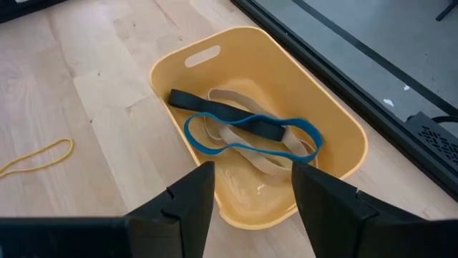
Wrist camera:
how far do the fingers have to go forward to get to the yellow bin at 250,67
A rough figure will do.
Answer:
9 inches.
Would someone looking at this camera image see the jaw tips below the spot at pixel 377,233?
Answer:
No.
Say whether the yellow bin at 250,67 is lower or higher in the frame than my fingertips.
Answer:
Higher.
